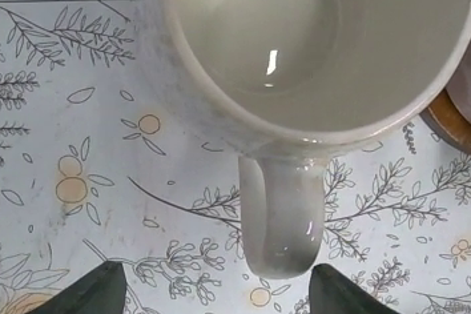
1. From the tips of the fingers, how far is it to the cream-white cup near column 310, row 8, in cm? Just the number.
11.5
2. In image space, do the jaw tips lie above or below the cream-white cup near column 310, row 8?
below
